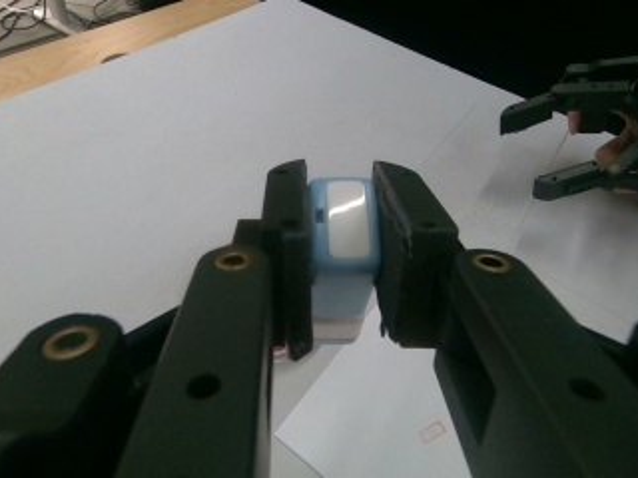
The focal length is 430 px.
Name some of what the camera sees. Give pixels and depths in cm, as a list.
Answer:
- paper (403, 427): 22.3 cm
- small pale-blue block (341, 234): 10.2 cm

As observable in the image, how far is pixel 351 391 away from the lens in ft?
0.76

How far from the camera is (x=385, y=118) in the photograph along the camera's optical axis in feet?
1.35

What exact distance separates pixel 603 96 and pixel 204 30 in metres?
0.38

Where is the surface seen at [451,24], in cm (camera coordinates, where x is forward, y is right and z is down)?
(66.2, 20.2, -32.7)

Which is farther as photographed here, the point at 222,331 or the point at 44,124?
the point at 44,124

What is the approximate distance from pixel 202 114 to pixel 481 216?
0.24 m

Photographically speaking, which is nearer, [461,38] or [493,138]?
[493,138]

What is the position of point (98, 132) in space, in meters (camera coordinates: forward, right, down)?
(0.330, -0.171, -0.083)

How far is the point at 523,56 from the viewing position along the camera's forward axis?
0.67 meters

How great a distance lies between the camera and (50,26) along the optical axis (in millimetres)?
1590

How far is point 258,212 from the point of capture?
0.997ft

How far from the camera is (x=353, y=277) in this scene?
0.10 metres

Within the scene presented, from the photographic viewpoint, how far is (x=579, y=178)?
0.29 metres

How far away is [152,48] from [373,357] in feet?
1.20

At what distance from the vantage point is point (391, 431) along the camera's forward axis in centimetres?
22.0

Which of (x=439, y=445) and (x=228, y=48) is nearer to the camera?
(x=439, y=445)

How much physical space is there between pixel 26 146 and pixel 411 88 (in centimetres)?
35.6
